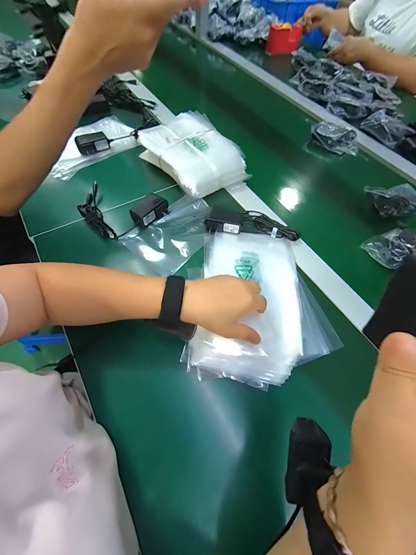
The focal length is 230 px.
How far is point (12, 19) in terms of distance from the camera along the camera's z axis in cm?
58.5

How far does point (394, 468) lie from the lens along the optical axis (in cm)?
11.9

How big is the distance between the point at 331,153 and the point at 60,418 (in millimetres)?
827

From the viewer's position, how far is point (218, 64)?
1.078 metres

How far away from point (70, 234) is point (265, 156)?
0.852m

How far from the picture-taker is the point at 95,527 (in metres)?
0.174

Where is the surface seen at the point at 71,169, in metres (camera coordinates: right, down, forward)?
(-0.319, -0.252, 0.531)

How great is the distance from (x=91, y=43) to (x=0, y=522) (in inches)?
18.73

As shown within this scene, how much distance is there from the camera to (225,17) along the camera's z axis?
992 millimetres

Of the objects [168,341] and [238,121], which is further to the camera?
[238,121]

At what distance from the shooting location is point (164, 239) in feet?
1.464

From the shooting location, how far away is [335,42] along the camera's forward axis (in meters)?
0.874

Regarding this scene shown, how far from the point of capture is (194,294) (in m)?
0.271

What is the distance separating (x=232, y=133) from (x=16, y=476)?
1.058 metres

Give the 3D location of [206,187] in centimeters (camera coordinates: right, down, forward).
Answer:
(-0.2, -19.6, 49.6)

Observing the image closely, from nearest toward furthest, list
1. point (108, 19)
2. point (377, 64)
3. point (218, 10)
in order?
1. point (108, 19)
2. point (377, 64)
3. point (218, 10)

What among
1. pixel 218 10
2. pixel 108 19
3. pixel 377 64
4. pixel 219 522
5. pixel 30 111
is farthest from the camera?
pixel 218 10

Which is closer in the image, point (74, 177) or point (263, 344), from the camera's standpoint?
point (263, 344)

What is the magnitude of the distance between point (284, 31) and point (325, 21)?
0.677ft

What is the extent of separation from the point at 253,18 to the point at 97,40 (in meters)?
1.143

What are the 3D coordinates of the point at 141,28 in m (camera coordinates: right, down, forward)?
(-0.083, -0.309, 0.284)

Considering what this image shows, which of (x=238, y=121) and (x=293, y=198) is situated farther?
(x=293, y=198)

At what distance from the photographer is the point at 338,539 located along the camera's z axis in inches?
5.54
